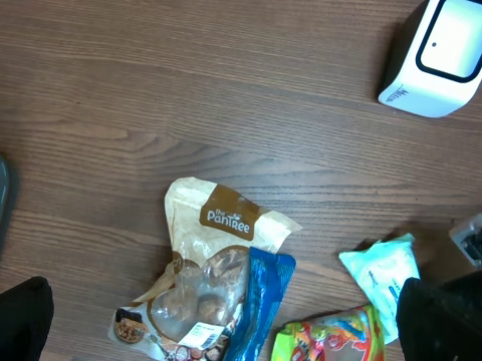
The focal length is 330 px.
1. How far in the gripper's pointing direction does the blue packet lie beyond the fingertips?
roughly 8.9 inches
2. Tell me the along-axis distance from the gripper's tips to the white barcode scanner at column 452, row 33.
roughly 12.5 inches
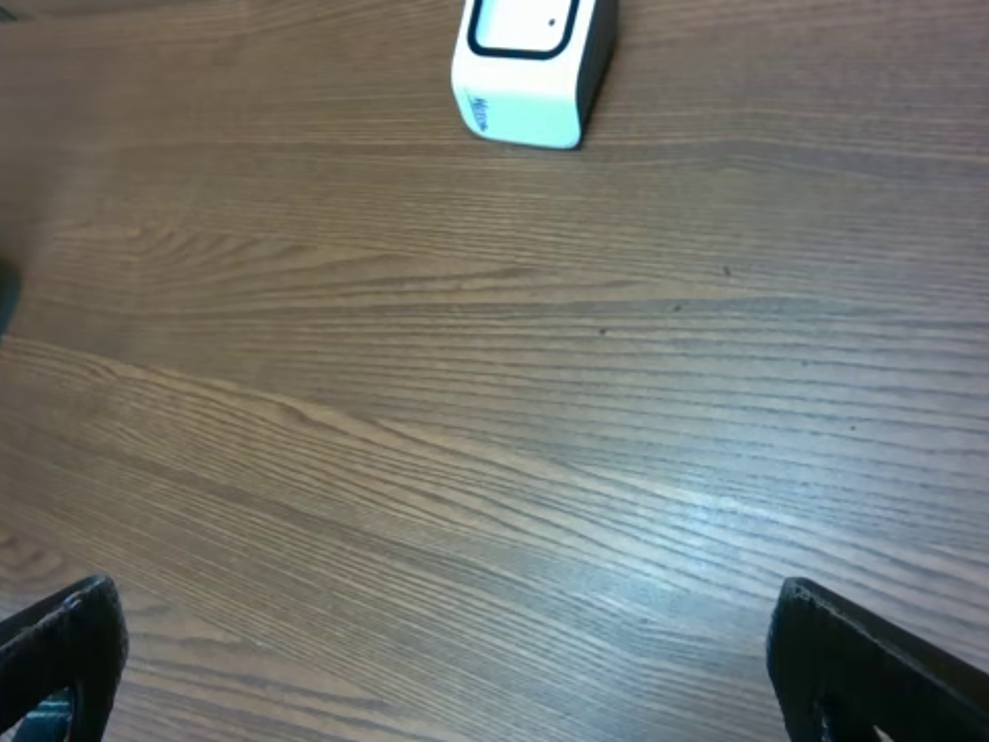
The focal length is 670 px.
3. How far in the gripper's pointing direction does the white barcode scanner lie beyond the fingertips?
roughly 15.4 inches
